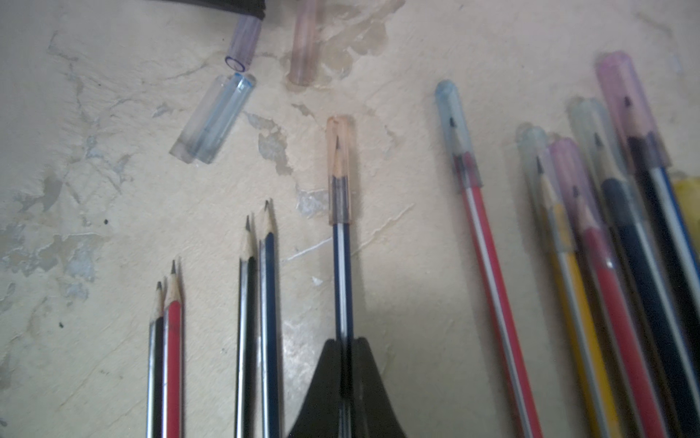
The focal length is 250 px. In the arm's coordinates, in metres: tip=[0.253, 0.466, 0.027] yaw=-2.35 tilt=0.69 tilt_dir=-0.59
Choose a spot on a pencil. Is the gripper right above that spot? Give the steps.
Pencil: at (458, 142)
Going straight down, the gripper lands at: (351, 349)
Gap right in the image ≈ 0.047 m
Gap up in the image ≈ 0.082 m
Image right, in the arm's axes = (cos(yaw), sin(yaw)) = (cos(-2.35), sin(-2.35)) = (-0.703, -0.711)
Image up, in the arm's axes = (-sin(yaw), cos(yaw)) = (0.711, -0.703)
Move = gap right · image right + gap up · image up = 0.047 · (-0.703, -0.711) + 0.082 · (0.711, -0.703) = (0.025, -0.091) m
Target = tip + move = (0.253, 0.466) + (0.025, -0.091) = (0.278, 0.375) m
Distance to move = √(0.025² + (-0.091)²) = 0.094 m
Lined up (within 0.02 m)? 0.094 ≥ 0.02, so no
